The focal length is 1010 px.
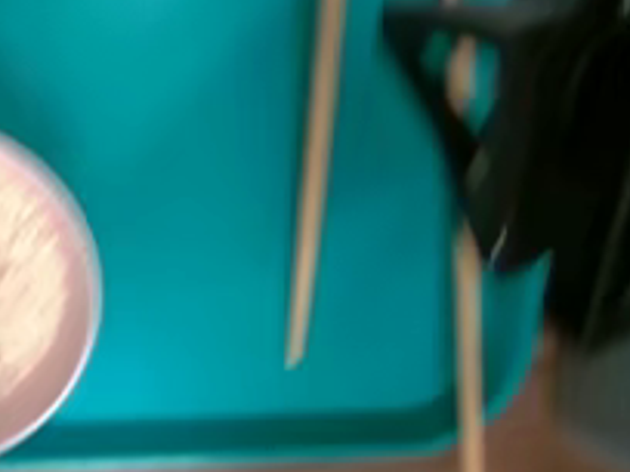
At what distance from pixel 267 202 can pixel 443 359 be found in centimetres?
10.3

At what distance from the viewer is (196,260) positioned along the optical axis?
0.387 metres

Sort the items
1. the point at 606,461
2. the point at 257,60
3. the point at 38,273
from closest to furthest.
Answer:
the point at 38,273, the point at 257,60, the point at 606,461

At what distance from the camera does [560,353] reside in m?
0.444

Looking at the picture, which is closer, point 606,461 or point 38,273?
point 38,273

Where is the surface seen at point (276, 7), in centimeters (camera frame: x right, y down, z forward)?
(-1.6, -8.5, 37.8)

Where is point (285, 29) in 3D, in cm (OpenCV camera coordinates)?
(-1.2, -7.7, 38.1)

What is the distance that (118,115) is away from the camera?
14.42 inches

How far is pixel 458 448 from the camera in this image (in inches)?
17.56

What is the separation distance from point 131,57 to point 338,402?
164 millimetres

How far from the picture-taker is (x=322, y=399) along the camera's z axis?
41.7 centimetres

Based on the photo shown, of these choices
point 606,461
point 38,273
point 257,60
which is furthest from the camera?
point 606,461

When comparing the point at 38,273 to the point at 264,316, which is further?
the point at 264,316

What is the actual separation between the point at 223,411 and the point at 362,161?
11.4 cm

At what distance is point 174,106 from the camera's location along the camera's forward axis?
0.373 metres

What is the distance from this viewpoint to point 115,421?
38.9 cm

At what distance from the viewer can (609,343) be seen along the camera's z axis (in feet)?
0.742

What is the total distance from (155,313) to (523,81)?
207 mm

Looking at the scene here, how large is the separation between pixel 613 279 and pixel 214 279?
20.2cm

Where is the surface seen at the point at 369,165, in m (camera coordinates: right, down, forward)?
(0.019, -0.028, 0.402)

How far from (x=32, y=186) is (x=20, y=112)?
0.040 m

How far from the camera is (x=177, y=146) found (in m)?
0.376
